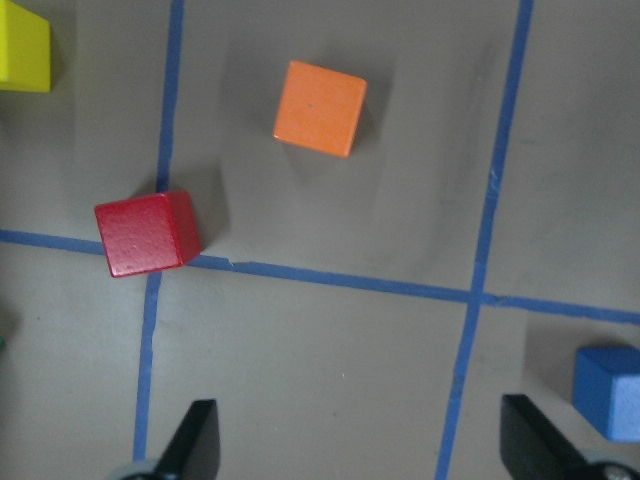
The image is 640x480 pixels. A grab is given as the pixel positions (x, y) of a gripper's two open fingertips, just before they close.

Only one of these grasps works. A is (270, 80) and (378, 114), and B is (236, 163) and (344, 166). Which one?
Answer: A

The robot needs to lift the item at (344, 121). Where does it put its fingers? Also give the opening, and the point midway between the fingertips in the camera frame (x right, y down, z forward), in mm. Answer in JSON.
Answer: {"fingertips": [[269, 101], [370, 128]], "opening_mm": 71, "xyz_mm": [-4, -84, 318]}

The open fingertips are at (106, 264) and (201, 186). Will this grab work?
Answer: Yes

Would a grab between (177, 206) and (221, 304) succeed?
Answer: No

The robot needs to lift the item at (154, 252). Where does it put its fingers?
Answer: [[99, 239], [214, 226]]

